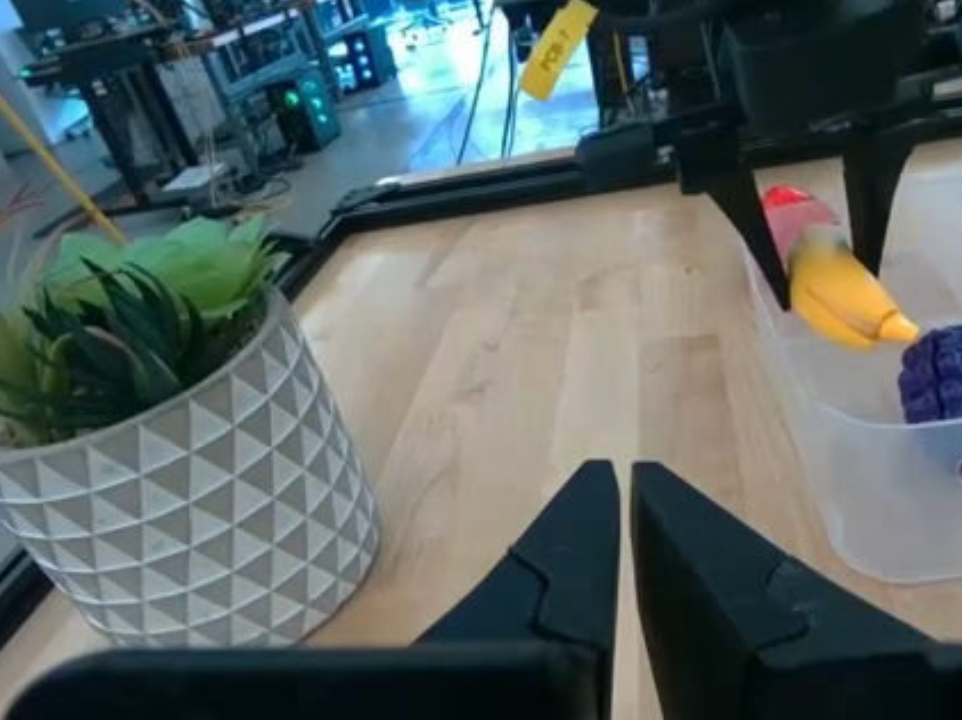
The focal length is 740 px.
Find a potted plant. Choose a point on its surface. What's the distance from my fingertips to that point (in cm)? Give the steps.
Where the fingertips would meet: at (628, 501), depth ~ 11.0 cm
Potted plant: at (147, 436), depth ~ 25.3 cm
Forward = object depth - fingertip depth = 25.3 - 11.0 = 14.3 cm
Right of the fingertips ~ -15.2 cm
Down from the fingertips ~ 0.3 cm
Straight-line distance = sqrt(forward**2 + right**2 + down**2) = sqrt(14.3**2 + (-15.2)**2 + 0.3**2) = 20.9 cm
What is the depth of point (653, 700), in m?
0.266
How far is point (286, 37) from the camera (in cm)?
424.6
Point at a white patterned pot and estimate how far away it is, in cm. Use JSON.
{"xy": [192, 516], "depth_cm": 27.2}
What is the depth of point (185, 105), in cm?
391.4
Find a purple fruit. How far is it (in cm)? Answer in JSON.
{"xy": [960, 377], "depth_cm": 31.3}
